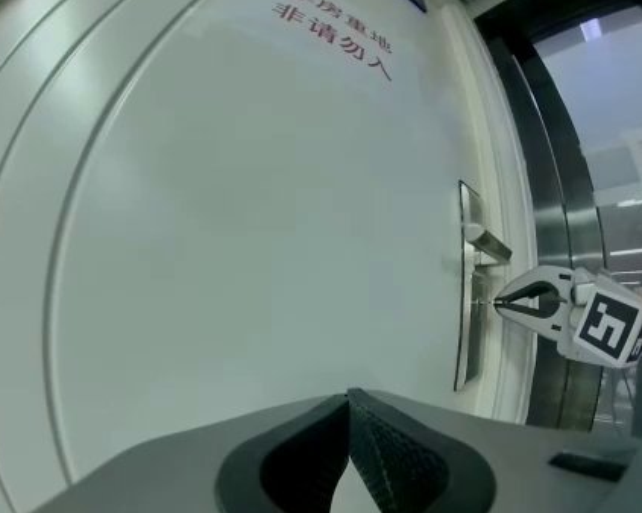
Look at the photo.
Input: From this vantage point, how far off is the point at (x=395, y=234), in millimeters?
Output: Roughly 242 mm.
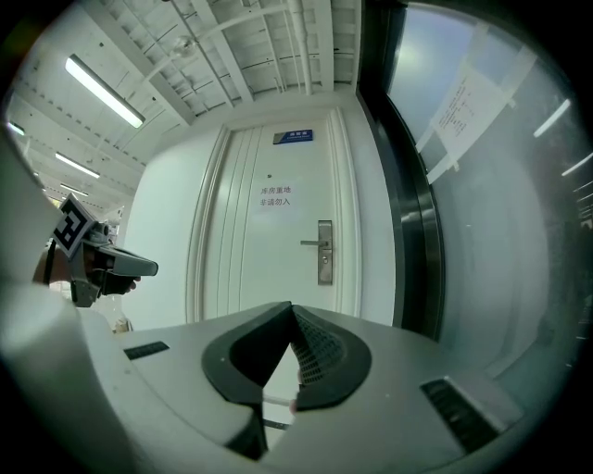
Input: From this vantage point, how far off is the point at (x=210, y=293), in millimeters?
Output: Roughly 752 mm.
